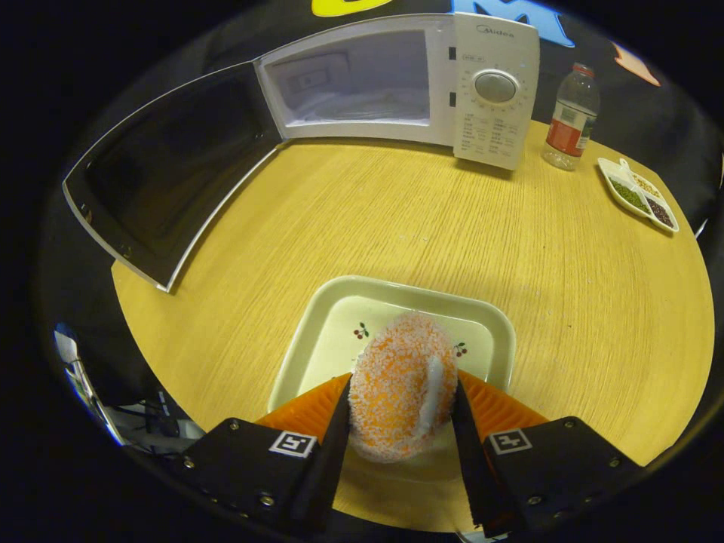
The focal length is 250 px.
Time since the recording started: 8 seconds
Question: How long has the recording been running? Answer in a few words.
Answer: 8 seconds

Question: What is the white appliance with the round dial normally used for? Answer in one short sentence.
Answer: It is used for heating or cooking food.

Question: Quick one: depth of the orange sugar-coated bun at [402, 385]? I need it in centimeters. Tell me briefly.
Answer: Around 10.1 cm.

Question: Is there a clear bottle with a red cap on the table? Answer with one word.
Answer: Yes

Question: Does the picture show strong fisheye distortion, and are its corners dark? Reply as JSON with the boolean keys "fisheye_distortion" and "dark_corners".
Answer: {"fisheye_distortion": true, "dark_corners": true}

